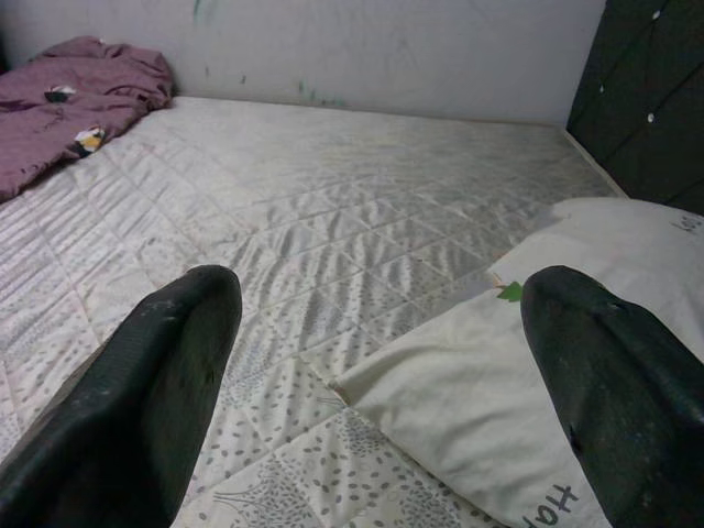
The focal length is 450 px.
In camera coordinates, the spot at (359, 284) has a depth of 691 mm.
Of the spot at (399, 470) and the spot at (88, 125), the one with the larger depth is the spot at (88, 125).
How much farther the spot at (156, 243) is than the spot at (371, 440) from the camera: 275 mm.
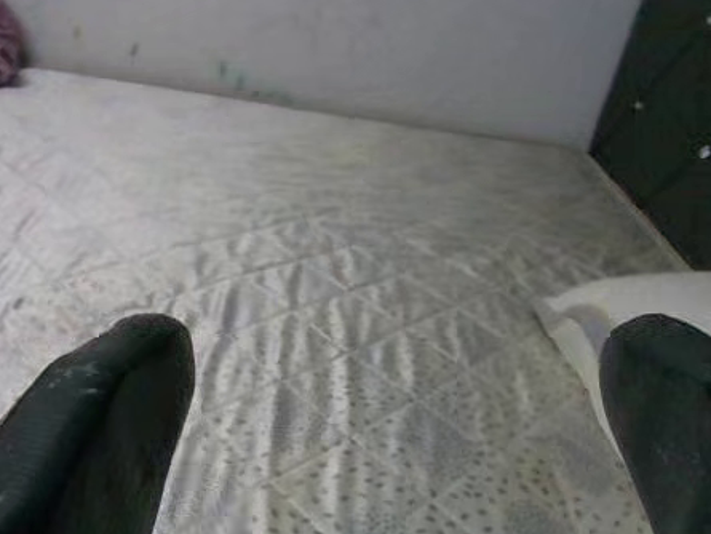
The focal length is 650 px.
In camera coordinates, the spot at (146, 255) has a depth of 828 mm.
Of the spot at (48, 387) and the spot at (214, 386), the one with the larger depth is the spot at (214, 386).
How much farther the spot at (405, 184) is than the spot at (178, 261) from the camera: 345 mm.
